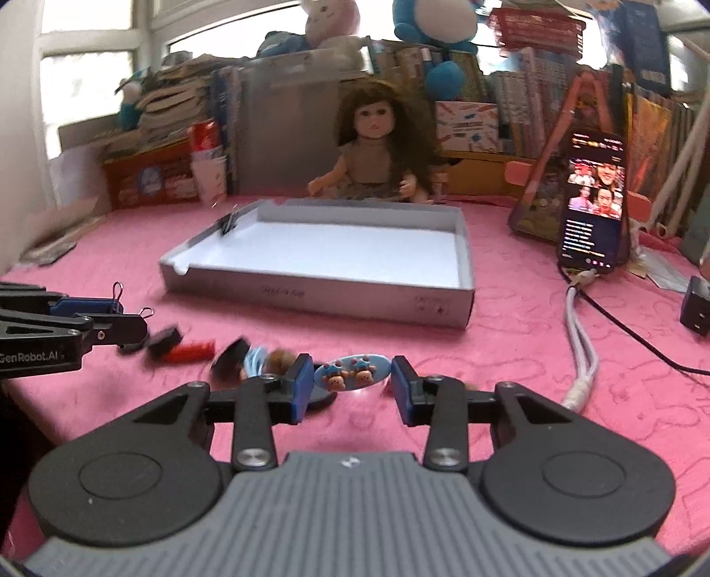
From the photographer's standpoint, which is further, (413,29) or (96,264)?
(413,29)

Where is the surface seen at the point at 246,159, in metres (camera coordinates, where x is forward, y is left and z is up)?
(0.651, 0.228, 0.267)

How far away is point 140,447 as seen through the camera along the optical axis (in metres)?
0.052

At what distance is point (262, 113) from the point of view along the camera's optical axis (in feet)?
2.014

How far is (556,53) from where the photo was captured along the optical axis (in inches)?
17.25

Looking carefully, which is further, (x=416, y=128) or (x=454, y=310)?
(x=416, y=128)

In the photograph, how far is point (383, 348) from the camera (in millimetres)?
235

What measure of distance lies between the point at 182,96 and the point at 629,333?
0.853 metres

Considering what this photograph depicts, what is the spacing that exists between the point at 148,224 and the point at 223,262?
1.079 ft

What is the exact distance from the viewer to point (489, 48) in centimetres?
55.4

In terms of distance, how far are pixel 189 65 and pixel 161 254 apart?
46.3 cm

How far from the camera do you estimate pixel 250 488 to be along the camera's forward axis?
4.7 cm

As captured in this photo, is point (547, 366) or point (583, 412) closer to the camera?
point (583, 412)

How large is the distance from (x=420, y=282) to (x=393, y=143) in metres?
0.304

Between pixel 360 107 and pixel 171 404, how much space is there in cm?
51.7

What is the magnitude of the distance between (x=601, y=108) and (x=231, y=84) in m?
0.671

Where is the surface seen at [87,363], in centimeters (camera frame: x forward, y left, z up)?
(21.3, 23.0, -6.9)

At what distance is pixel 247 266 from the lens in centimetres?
35.5

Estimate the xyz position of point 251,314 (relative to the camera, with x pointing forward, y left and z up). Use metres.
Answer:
(0.276, 0.087, -0.027)

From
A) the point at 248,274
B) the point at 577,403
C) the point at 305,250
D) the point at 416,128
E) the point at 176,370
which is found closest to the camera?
the point at 577,403

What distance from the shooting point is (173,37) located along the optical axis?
715mm

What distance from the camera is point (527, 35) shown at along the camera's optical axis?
1.452ft

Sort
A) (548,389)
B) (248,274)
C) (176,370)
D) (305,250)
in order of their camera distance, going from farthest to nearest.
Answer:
(305,250) → (248,274) → (176,370) → (548,389)
